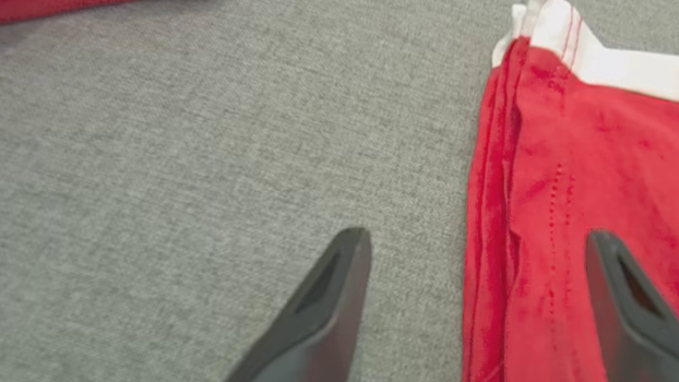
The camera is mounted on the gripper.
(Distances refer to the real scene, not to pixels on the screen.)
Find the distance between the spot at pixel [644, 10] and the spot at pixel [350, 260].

0.198 metres

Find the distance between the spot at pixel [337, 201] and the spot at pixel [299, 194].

0.010 metres

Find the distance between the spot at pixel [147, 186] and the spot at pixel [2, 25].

0.074 metres

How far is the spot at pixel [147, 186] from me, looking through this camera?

0.143 metres

